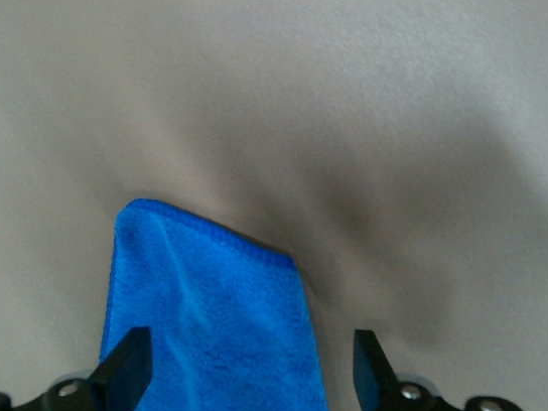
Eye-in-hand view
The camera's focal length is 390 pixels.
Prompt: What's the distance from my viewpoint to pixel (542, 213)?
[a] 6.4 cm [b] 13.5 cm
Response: b

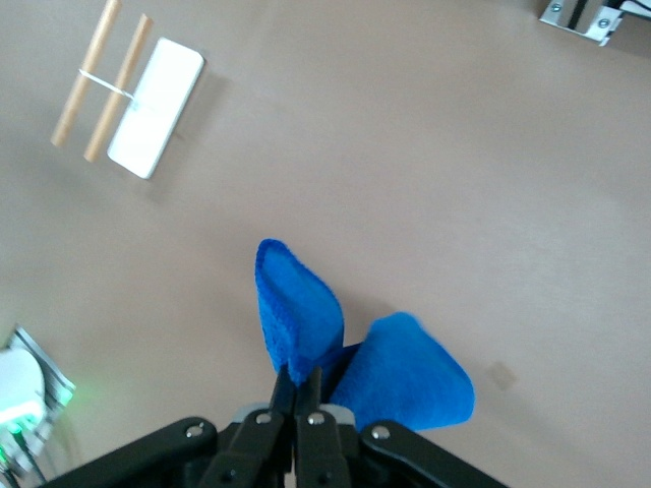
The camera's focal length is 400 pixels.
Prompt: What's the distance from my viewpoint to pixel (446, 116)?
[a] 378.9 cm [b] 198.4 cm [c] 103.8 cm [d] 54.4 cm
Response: d

